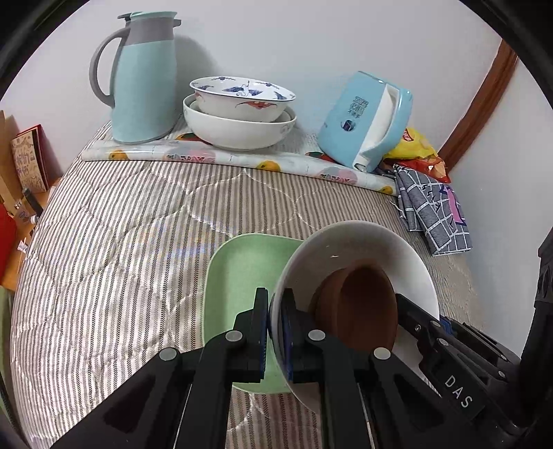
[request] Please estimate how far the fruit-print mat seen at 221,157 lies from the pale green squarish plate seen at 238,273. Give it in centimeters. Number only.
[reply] 18.7
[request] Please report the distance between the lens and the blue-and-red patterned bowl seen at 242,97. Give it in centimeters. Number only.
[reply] 23.3
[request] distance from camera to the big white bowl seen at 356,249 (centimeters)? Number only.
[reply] 14.2
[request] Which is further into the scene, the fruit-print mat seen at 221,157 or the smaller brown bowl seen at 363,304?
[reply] fruit-print mat
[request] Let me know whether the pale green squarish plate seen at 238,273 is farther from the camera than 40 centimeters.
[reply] no
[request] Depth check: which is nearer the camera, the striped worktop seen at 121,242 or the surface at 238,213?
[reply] striped worktop seen at 121,242
